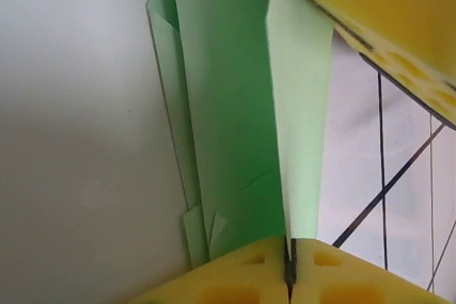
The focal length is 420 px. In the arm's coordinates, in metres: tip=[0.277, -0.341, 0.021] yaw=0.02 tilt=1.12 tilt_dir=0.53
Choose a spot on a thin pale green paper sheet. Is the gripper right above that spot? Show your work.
Thin pale green paper sheet: at (161, 8)
Going straight down, the gripper lands at: (238, 248)
Error right in the picture ≈ -0.025 m
Error up in the picture ≈ 0.053 m
Picture right, in the arm's axes = (cos(yaw), sin(yaw)) = (cos(0.02), sin(0.02)) = (1.000, 0.020)
Picture up, in the arm's axes = (-sin(yaw), cos(yaw)) = (-0.020, 1.000)
Move = error right * picture right + error up * picture up = -0.025 * (1.000, 0.020) + 0.053 * (-0.020, 1.000) = (-0.026, 0.052) m
Target = tip + move = (0.277, -0.341) + (-0.026, 0.052) = (0.251, -0.289) m
Distance to move = sqrt((-0.026)^2 + 0.052^2) = 0.058 m
Lined up (within 0.02 m)? 0.058 >= 0.02, so no
